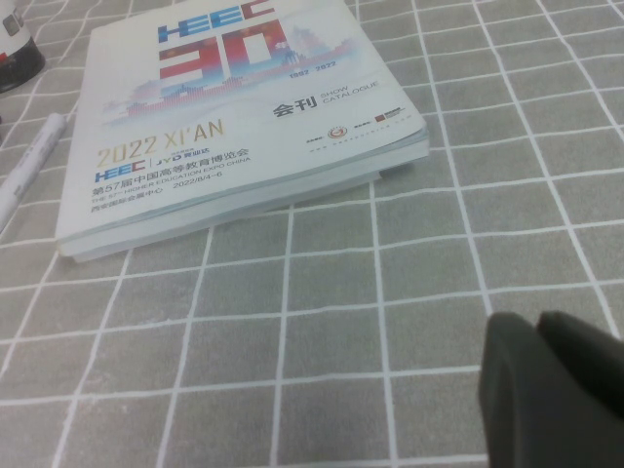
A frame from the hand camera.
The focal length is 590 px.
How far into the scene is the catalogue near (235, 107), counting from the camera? Its depth is about 0.369 metres.
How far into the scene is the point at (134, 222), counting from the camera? Its depth is about 0.321 metres.
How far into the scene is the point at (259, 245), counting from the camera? Its depth is about 0.317 metres.
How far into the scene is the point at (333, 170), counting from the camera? Its depth is about 0.320 metres.
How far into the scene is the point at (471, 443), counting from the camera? Its depth is about 0.216 metres.
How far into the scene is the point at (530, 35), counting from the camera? Its depth is about 0.410 metres.
